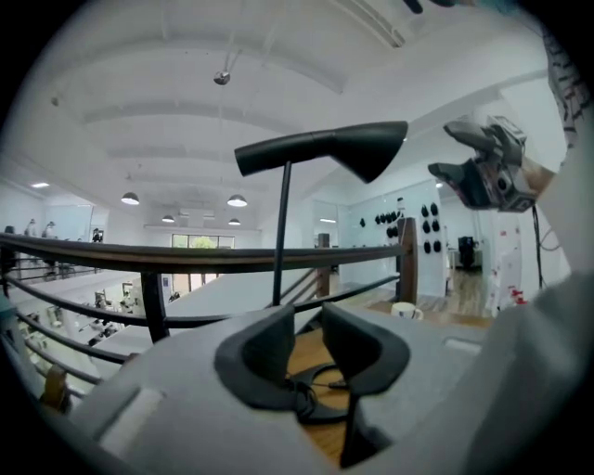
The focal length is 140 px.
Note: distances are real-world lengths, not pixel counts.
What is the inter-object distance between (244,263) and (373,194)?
4073 millimetres

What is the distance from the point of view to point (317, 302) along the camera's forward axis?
2.007 feet

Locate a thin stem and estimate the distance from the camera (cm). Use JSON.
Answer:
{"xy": [281, 231], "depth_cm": 20.8}

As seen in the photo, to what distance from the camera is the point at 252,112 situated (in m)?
2.330

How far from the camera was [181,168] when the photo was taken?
3.504 m

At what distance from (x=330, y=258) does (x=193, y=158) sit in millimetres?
4929

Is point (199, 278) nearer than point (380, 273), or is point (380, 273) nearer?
point (380, 273)

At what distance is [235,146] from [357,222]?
417.1 cm

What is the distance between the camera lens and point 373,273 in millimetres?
3708

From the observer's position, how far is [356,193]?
163.23 inches

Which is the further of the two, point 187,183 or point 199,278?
point 199,278

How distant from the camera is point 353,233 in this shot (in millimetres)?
4310

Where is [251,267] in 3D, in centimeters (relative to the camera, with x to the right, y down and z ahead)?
(-15.6, 9.6, 41.0)

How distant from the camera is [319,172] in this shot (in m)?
2.411

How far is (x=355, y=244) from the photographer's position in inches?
164.98

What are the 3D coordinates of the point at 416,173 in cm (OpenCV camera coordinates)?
(258.5, -144.0, 249.5)

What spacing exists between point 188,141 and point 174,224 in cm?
424.0

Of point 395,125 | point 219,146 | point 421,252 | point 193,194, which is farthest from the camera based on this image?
point 193,194
